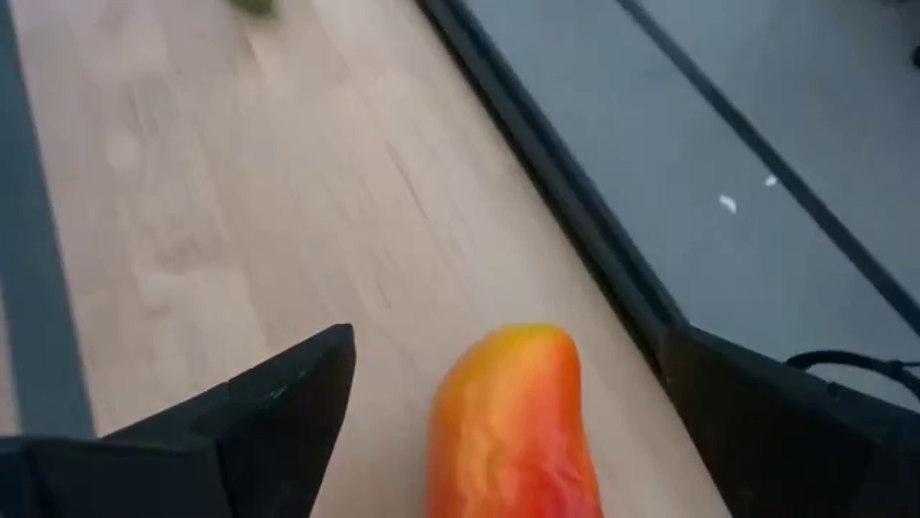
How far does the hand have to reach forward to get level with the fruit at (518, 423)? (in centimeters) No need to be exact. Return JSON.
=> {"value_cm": 3}
